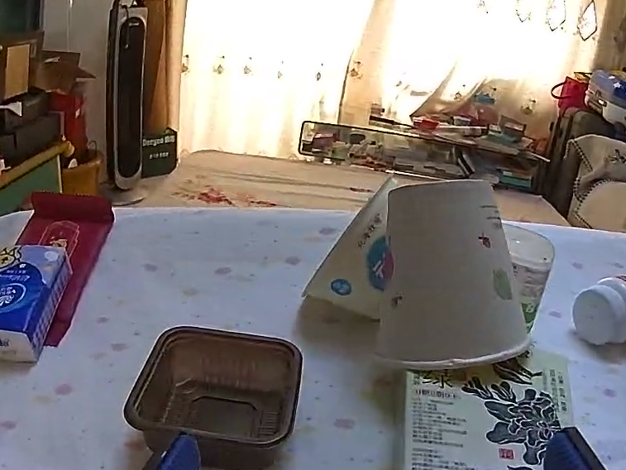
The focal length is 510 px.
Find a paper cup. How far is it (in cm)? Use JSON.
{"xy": [451, 309], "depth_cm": 22.7}
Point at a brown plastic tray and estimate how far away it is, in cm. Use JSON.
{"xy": [221, 388], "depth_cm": 24.2}
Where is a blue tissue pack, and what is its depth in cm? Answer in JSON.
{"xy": [5, 317], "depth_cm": 22.0}
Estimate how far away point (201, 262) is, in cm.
32.8
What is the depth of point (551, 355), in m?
0.265
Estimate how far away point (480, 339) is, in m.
0.227
